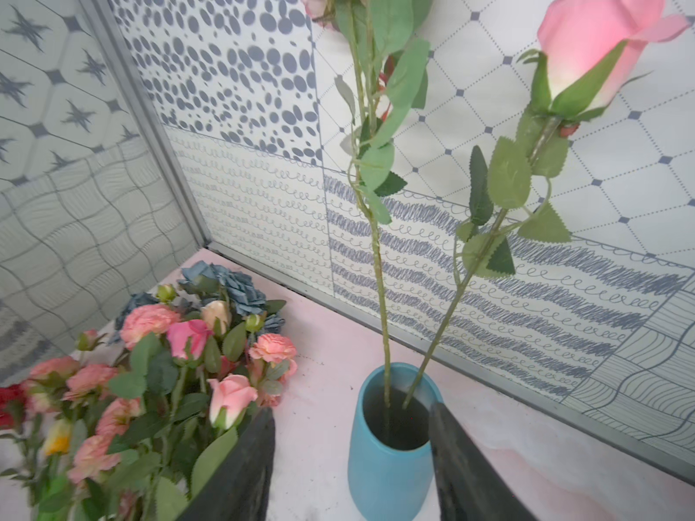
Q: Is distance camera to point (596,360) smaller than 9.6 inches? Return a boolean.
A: false
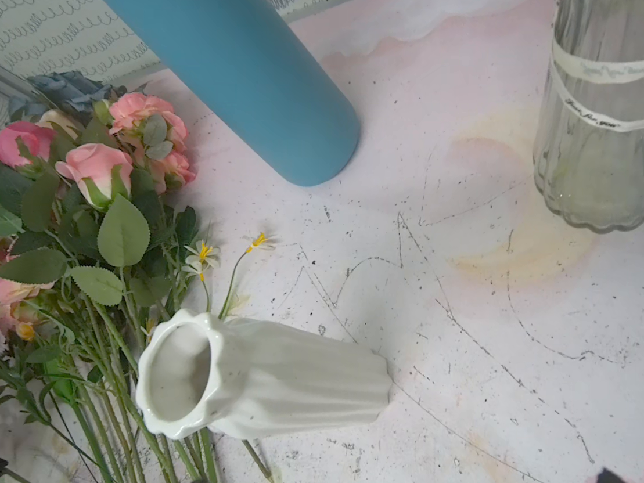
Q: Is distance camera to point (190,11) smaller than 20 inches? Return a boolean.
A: true
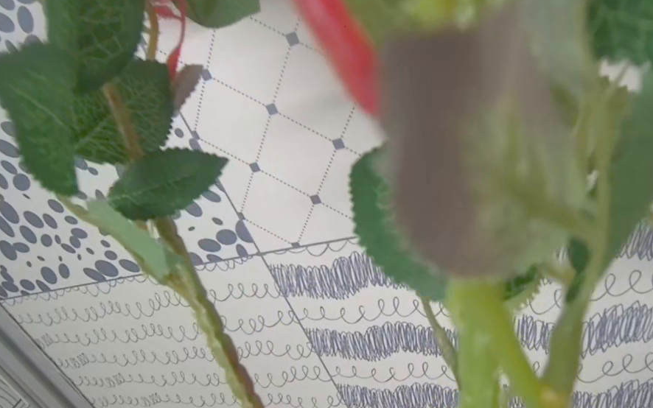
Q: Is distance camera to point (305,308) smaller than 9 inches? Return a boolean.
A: false
